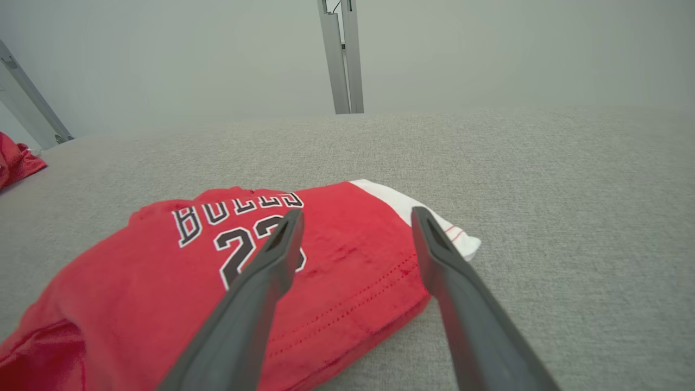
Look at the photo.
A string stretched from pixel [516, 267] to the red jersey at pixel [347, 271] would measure 10.5cm.
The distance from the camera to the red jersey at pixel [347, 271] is 12.4cm.
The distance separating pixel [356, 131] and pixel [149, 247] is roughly 24.3cm.
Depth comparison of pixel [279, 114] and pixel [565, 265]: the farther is pixel [279, 114].
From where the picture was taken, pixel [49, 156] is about 40.3cm away.
